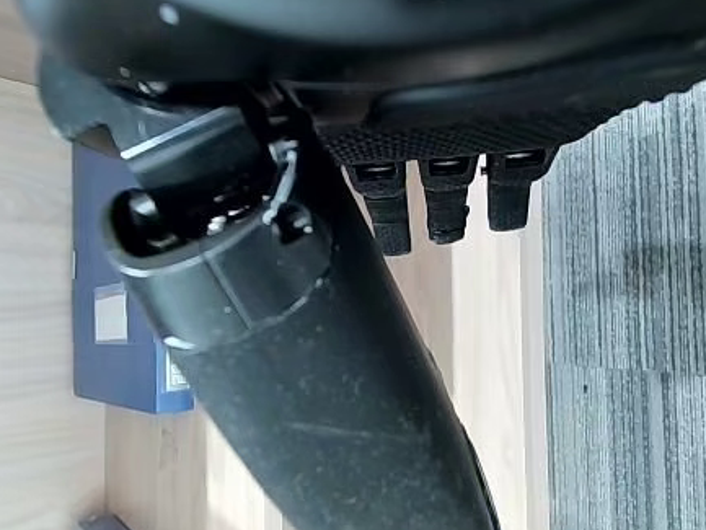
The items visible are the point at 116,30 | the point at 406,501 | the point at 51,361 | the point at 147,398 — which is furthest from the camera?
the point at 51,361

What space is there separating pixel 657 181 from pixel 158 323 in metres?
0.675

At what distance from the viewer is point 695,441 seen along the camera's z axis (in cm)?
55.0

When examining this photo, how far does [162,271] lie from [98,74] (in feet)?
0.076

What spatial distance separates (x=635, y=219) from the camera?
60.7 centimetres

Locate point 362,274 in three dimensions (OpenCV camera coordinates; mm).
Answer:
(1, 1, 71)

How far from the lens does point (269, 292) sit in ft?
0.208

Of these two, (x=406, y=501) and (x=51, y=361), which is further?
(x=51, y=361)

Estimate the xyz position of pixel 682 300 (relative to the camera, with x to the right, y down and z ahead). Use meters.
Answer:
(0.395, 0.043, 0.567)

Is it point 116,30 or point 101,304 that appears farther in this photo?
point 101,304

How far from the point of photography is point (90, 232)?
0.497 meters

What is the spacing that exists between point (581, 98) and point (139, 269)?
0.060 metres

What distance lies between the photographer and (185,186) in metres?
0.064

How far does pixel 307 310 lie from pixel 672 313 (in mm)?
643

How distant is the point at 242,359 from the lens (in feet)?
0.218

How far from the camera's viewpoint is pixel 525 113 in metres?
0.067

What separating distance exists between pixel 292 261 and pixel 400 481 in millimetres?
41

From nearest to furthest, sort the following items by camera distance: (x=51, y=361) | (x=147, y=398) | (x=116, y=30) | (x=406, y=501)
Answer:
1. (x=116, y=30)
2. (x=406, y=501)
3. (x=147, y=398)
4. (x=51, y=361)

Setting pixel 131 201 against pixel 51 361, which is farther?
pixel 51 361

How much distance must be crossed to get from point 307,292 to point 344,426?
0.88 inches

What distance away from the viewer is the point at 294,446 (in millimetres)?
72

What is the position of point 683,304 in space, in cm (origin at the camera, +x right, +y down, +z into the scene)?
(39.6, 4.7, 56.6)

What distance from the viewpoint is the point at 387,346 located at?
0.241 feet
